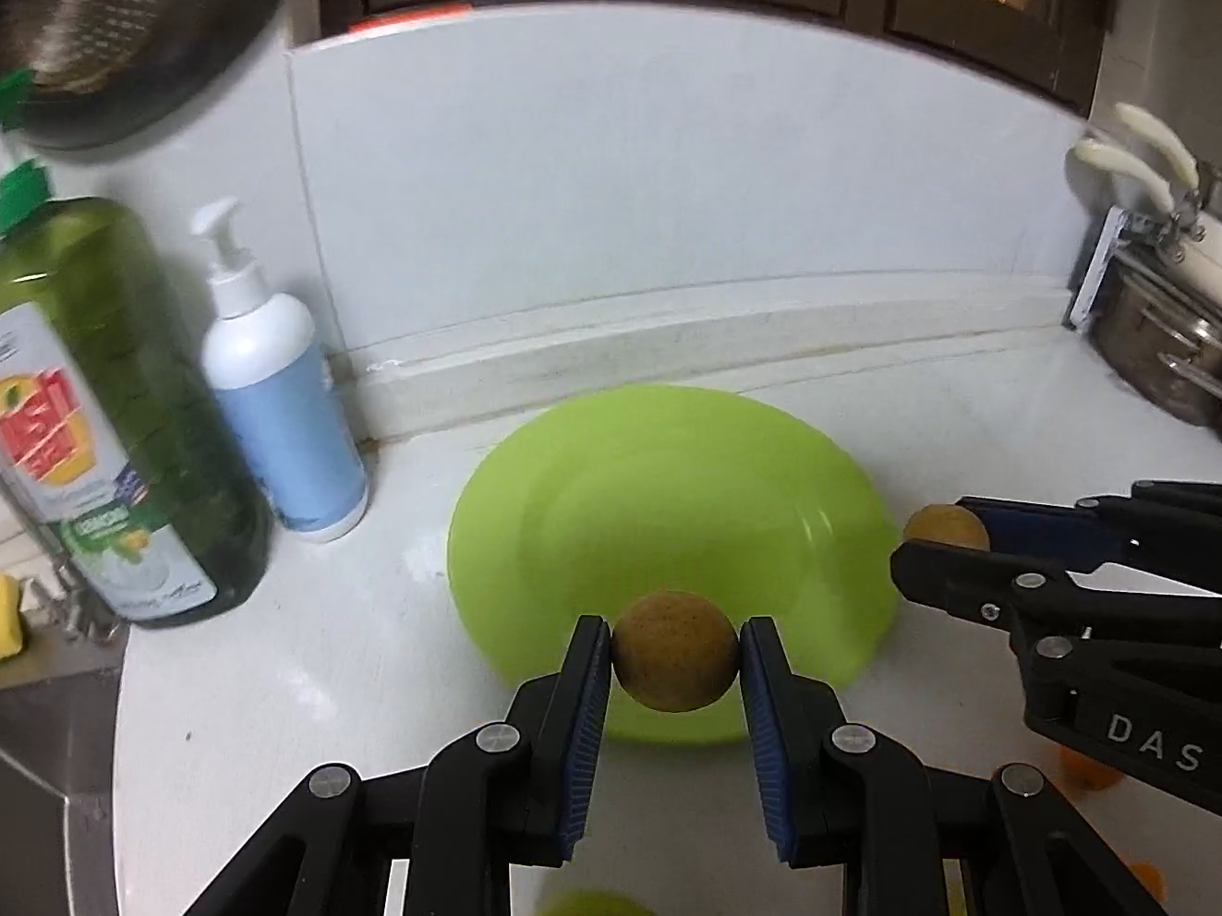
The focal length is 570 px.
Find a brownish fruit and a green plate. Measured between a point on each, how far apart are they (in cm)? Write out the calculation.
Brownish fruit: pixel (672, 638), depth ≈ 11.1 cm
Green plate: pixel (626, 492), depth ≈ 30.5 cm
Gap across the image ≈ 3.8 cm
Depth gap = 30.5 - 11.1 = 19.4 cm
Distance = √(gap across the image² + depth gap²) = √(3.8² + 19.4²) = 19.8 cm
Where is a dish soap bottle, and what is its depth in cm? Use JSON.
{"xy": [262, 359], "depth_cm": 19.3}
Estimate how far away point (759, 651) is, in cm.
10.2
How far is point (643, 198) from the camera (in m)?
0.309
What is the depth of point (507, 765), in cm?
7.0
